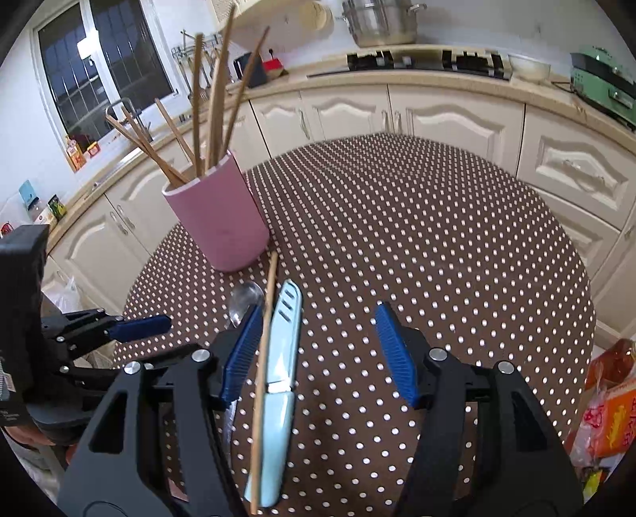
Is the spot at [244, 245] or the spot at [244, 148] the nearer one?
the spot at [244, 245]
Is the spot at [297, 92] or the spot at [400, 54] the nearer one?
the spot at [400, 54]
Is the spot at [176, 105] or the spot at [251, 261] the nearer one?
the spot at [251, 261]
